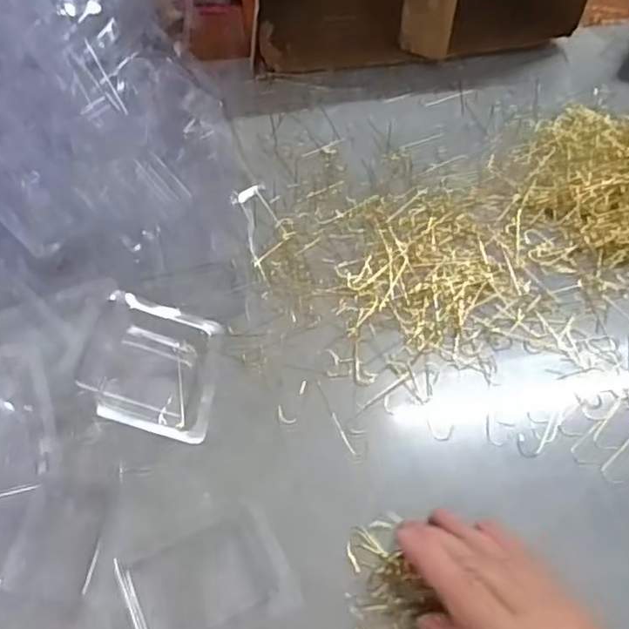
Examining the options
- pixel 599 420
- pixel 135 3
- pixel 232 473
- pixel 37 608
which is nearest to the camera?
pixel 37 608

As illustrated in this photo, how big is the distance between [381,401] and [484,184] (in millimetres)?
248

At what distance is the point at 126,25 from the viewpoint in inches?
22.29

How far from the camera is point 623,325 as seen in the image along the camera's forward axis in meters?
0.493

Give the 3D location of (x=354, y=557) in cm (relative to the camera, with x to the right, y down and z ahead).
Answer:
(2.1, 13.7, 37.0)

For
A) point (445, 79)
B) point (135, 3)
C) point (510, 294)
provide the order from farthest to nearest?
point (445, 79) > point (135, 3) > point (510, 294)

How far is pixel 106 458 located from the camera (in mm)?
390

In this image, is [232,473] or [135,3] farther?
[135,3]

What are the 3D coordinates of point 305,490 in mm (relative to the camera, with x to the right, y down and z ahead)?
(-7, 106, 391)

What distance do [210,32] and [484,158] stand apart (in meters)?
0.375

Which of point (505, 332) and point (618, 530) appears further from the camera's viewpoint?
point (505, 332)

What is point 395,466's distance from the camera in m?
0.404

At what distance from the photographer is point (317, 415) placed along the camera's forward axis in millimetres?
421

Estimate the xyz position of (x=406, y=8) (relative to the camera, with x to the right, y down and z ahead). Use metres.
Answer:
(0.094, -0.320, 0.663)

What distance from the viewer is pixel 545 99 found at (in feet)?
2.185

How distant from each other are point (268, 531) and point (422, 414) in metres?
0.126

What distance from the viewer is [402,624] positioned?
348 mm

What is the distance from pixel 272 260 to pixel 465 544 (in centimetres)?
24.7

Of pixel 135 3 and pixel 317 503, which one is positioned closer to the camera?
pixel 317 503

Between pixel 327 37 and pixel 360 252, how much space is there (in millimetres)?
330

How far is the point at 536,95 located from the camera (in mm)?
671

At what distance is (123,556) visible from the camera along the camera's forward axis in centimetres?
35.7

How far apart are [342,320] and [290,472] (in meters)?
0.124
